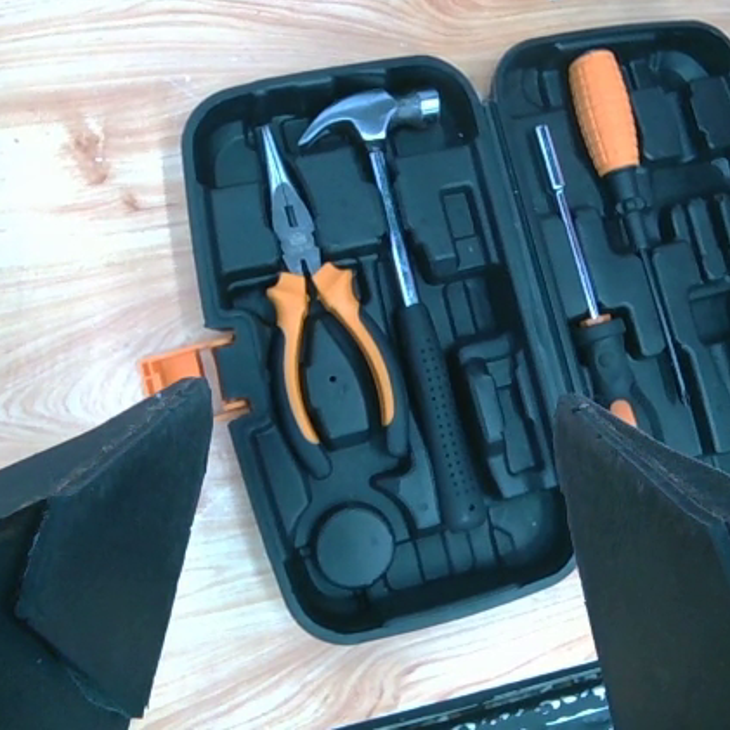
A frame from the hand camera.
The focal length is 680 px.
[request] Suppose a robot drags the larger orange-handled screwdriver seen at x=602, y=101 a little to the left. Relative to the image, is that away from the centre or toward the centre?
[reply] Toward the centre
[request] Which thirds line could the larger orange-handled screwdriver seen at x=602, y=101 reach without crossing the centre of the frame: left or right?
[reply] Right
